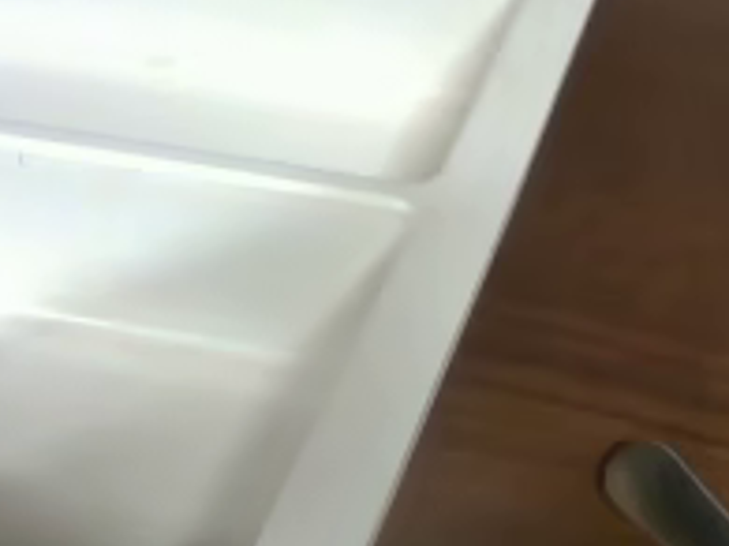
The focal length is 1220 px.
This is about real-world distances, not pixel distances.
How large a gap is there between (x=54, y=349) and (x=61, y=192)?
1.55 inches

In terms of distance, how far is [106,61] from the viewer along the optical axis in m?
0.387

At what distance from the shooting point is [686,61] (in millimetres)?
361

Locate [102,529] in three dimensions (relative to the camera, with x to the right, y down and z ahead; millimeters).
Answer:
(-51, 52, 271)

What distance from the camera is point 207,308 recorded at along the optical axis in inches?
11.71

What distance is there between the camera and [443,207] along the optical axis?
0.844 feet

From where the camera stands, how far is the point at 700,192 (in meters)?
0.322

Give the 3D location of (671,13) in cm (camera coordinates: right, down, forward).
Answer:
(9.8, -8.4, 37.9)

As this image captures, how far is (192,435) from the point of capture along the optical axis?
0.936 feet

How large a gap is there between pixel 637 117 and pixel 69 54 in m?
0.170

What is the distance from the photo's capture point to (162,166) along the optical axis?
0.278m

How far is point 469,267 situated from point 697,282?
0.278 ft

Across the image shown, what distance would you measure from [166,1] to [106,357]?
124 mm

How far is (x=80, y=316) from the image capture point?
0.312m

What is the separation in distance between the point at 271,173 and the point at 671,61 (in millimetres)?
150

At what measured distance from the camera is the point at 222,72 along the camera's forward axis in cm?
37.7

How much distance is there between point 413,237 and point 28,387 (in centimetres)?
10.2

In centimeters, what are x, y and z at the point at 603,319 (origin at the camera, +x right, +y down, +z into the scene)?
(5.9, 1.2, 29.5)
